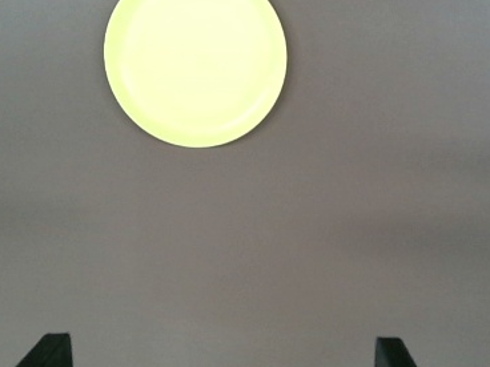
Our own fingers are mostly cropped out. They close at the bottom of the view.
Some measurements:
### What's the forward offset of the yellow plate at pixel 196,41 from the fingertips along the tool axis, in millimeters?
386

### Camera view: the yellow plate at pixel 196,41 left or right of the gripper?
left

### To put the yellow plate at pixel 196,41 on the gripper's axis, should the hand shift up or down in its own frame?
up

